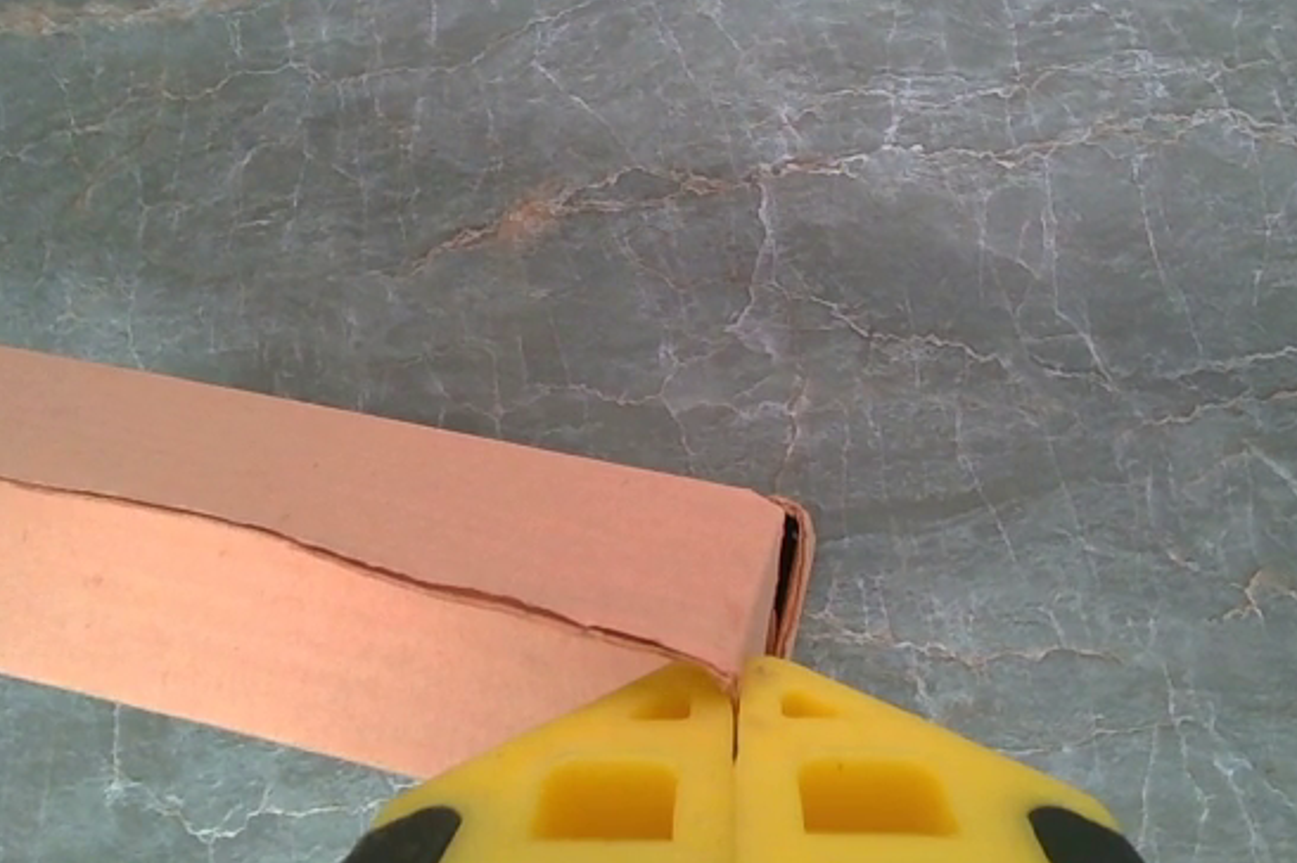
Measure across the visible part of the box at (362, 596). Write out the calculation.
Physical size ≈ 3.9 cm
Opposite edges: (332, 755), (397, 422)
Apparent size = √((397 − 332)² + (755 − 422)²) = 339 px
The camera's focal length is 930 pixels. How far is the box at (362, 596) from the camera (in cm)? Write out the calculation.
Distance from the camera = focal length × physical size ÷ apparent size = 930 × 3.9 ÷ 339 = 10.7 cm
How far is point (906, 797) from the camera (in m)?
0.07
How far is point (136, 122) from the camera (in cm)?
25.5
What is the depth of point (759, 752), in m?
0.07
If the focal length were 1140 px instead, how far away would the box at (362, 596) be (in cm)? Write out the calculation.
Distance from the camera = focal length × physical size ÷ apparent size = 1140 × 3.9 ÷ 339 = 13.1 cm
